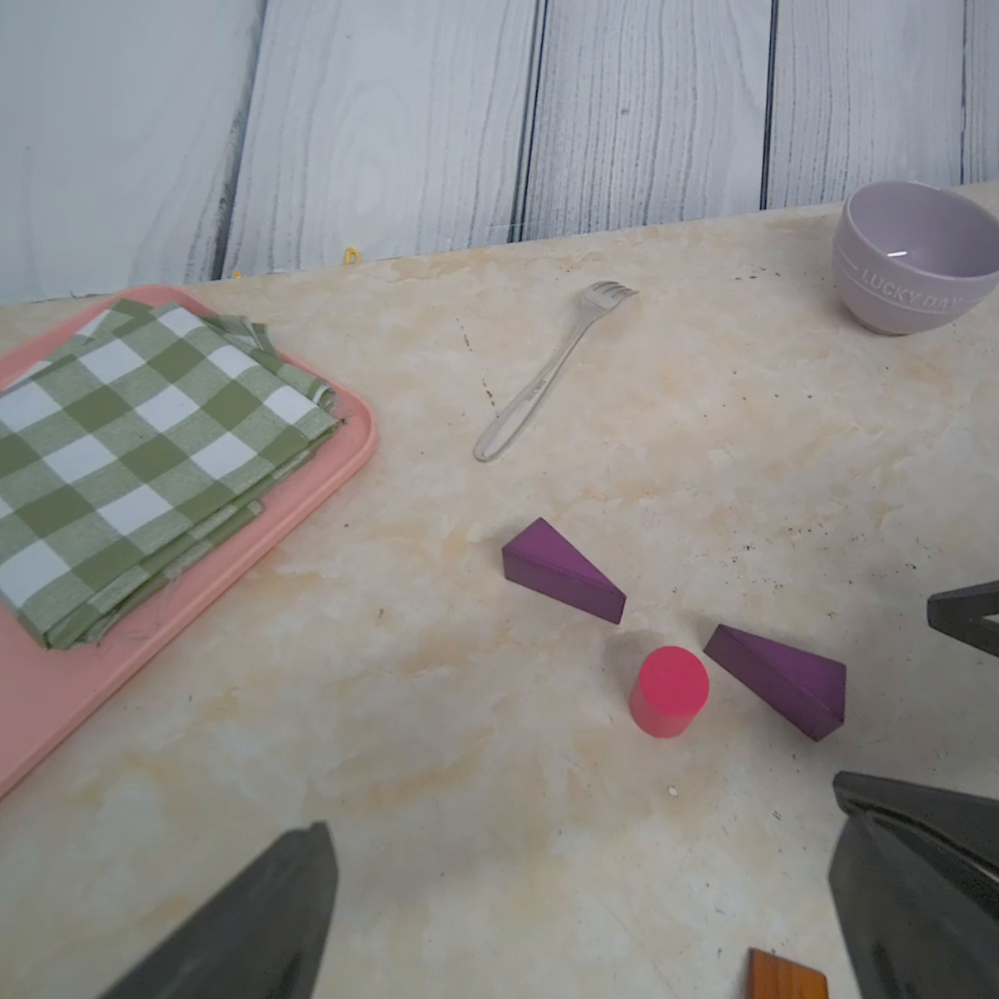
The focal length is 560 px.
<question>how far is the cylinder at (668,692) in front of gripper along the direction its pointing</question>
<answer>11.7 cm</answer>
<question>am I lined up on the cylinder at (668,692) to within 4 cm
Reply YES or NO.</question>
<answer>NO</answer>
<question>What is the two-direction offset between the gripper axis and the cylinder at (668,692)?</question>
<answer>4.2 cm right, then 7.4 cm down</answer>
